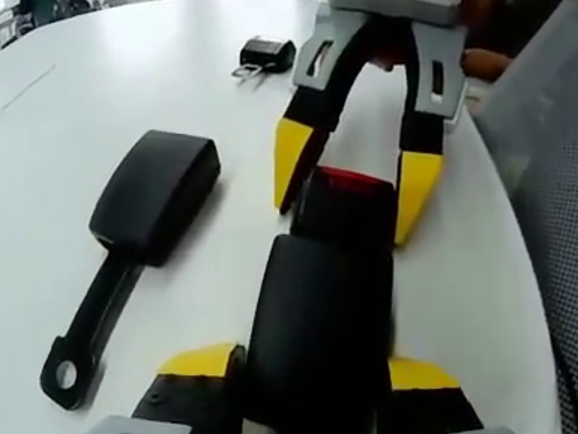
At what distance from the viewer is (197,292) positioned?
0.485 feet

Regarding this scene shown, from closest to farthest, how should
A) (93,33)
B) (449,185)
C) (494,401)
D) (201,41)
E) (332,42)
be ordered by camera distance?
1. (494,401)
2. (332,42)
3. (449,185)
4. (201,41)
5. (93,33)

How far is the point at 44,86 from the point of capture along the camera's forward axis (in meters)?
0.304

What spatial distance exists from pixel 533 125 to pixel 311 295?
0.235 m

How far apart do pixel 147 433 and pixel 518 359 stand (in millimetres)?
168

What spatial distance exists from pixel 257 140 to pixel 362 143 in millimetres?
78

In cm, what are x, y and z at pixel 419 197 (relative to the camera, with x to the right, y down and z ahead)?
(6.5, -0.9, 14.9)

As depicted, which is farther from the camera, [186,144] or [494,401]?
[186,144]

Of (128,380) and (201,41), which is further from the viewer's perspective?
(201,41)

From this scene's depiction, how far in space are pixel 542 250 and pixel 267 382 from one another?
20.1cm

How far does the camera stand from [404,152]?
0.150 meters

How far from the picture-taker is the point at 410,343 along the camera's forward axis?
5.24 inches

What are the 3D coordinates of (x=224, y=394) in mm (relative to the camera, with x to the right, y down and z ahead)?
(-18, 49, 77)

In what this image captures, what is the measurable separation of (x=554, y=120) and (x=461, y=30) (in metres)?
0.114

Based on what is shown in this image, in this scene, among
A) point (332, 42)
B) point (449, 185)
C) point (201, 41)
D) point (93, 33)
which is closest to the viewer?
point (332, 42)

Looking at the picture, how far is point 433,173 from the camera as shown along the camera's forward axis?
14.7 centimetres

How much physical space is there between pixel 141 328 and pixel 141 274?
3.0 cm

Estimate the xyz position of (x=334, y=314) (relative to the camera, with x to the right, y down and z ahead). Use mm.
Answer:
(15, 34, 106)

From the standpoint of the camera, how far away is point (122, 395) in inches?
4.36

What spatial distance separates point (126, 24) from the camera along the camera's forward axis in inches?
18.46

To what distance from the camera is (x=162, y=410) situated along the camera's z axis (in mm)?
65

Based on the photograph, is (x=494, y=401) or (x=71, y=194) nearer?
(x=494, y=401)

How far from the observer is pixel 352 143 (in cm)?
22.6
